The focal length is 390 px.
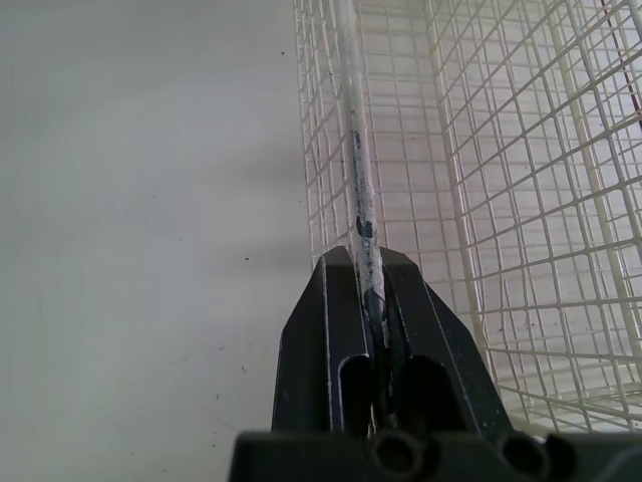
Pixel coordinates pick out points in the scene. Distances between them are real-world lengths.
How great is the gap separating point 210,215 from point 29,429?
10.1 cm

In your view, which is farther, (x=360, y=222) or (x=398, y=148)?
(x=398, y=148)

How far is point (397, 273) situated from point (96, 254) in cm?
13.2

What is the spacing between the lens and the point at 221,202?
167 mm

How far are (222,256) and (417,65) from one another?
0.136m

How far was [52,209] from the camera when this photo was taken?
0.156m

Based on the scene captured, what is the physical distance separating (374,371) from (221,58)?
167mm

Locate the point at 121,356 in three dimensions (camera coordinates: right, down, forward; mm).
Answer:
(-77, 45, 149)

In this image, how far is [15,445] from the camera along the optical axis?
0.137 m

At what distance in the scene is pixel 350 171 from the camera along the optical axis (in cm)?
7.1

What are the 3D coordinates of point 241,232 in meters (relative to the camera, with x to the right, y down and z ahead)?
(-0.035, -0.003, 0.165)

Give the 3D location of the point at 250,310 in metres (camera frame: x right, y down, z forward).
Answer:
(-0.030, 0.029, 0.159)

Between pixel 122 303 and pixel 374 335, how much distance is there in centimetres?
12.2

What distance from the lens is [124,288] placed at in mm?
154

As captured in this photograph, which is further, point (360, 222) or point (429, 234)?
point (429, 234)

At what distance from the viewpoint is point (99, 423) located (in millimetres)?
142

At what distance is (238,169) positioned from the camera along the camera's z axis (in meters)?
0.171

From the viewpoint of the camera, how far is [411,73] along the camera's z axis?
0.196 m

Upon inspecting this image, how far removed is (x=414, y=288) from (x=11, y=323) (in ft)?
0.508

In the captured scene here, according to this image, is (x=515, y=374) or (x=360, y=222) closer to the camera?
(x=360, y=222)

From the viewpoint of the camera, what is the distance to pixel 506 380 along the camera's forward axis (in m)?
0.166
